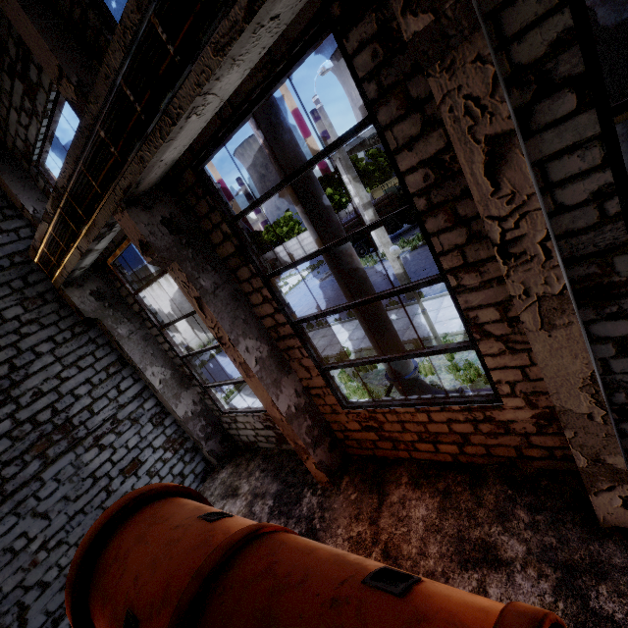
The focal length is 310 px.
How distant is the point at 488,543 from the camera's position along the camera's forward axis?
169 inches

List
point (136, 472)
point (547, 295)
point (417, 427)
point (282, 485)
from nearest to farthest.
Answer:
point (547, 295) → point (417, 427) → point (282, 485) → point (136, 472)

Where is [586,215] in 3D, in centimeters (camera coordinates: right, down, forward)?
(256, -93, 295)

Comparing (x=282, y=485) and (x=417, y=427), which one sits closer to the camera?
(x=417, y=427)

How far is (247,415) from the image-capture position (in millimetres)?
8461

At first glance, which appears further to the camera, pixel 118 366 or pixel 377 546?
pixel 118 366

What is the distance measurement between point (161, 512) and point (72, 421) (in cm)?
386

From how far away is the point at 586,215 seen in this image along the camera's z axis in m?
2.95

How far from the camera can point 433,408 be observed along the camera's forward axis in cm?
512

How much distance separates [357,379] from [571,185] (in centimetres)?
845

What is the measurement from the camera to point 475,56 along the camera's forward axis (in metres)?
2.17

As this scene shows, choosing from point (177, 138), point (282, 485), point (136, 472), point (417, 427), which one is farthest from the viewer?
point (136, 472)

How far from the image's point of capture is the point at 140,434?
8.29m

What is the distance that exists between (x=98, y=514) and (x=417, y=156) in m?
9.65

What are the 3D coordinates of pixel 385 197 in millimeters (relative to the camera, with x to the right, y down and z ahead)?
(5841, -9547, 25781)

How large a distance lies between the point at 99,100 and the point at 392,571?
6.07 m

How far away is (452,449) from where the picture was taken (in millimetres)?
5395

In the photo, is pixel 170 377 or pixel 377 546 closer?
pixel 377 546

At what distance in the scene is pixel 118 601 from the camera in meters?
4.13

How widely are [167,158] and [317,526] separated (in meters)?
6.63

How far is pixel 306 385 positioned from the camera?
6.46m

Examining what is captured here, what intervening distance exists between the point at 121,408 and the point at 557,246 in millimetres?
9445

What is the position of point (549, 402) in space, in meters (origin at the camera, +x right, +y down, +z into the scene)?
(3.07, 1.16, 4.10)
